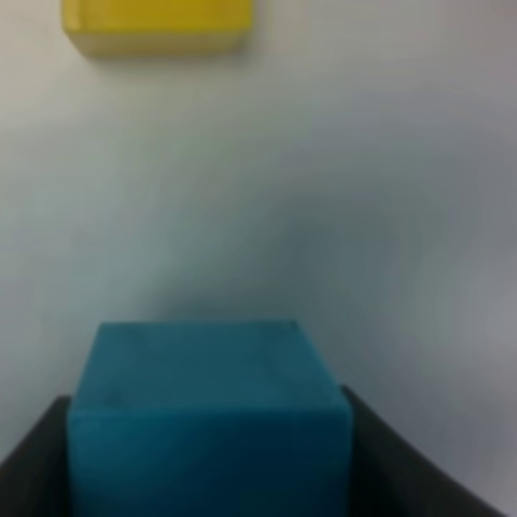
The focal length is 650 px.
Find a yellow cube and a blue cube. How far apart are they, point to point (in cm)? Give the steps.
Yellow cube: pixel (159, 26), depth ≈ 14.1 cm
Blue cube: pixel (208, 415), depth ≈ 10.8 cm
Gap across the image ≈ 7.6 cm
Depth gap = 14.1 − 10.8 = 3.3 cm
Straight-line distance = √(gap across the image² + depth gap²) = √(7.6² + 3.3²) = 8.3 cm
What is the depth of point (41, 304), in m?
0.179
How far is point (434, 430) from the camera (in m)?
0.100
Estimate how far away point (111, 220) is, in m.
0.177
